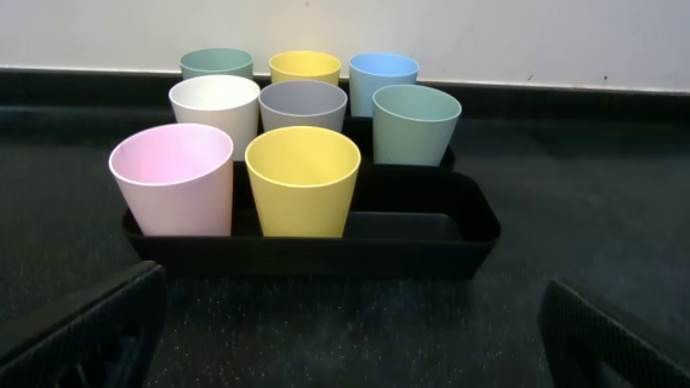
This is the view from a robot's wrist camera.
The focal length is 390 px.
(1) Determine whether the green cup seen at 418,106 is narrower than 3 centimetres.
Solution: no
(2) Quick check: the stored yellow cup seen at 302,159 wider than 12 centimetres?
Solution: no
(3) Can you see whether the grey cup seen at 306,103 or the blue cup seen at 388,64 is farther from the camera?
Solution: I think the blue cup.
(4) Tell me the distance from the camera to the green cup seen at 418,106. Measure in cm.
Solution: Close to 36.2 centimetres.
